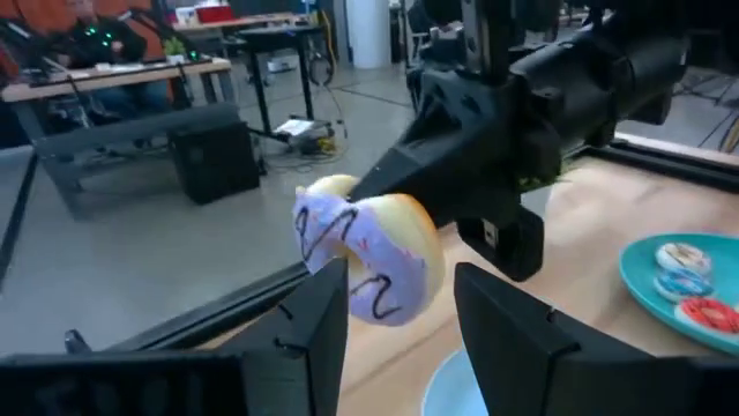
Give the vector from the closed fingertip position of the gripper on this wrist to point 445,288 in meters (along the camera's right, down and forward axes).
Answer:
(0.075, 0.071, 0.331)

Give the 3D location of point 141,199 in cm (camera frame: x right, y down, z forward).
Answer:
(-159.3, -8.7, 255.8)

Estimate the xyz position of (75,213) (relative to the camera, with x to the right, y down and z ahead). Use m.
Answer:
(-1.950, 0.008, 2.430)

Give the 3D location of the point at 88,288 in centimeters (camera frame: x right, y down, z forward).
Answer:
(-136.6, 36.6, 177.8)

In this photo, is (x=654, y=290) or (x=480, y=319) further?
(x=654, y=290)

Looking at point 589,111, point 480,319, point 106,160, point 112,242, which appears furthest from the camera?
point 106,160

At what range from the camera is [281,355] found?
0.054m

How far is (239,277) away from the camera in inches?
71.08

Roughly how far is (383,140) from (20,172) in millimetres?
3010

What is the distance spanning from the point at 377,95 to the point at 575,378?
475.7 centimetres

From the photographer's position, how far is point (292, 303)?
0.248 ft

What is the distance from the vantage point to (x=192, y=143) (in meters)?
2.239

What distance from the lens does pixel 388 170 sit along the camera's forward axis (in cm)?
16.6

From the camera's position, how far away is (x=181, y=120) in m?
2.289

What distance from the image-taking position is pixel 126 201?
253.2cm

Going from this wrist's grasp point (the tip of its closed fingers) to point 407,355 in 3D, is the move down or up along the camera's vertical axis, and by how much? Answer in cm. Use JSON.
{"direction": "down", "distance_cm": 11.9}

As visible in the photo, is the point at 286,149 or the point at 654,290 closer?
the point at 654,290

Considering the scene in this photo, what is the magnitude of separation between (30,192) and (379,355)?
11.350 ft

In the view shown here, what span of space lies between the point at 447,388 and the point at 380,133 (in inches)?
128.94

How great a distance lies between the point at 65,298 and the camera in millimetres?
1718

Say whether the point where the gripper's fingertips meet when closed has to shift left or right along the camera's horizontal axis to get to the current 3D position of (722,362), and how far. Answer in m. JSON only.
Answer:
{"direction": "right", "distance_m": 0.024}

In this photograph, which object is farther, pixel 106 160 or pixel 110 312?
pixel 106 160

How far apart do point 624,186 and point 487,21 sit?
631 millimetres

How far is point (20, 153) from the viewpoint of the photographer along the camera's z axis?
11.102 ft

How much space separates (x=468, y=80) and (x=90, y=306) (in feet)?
6.728

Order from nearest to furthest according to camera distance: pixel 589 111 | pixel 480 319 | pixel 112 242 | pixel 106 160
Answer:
pixel 480 319, pixel 589 111, pixel 112 242, pixel 106 160

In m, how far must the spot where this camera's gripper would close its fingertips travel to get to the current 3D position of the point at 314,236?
0.060
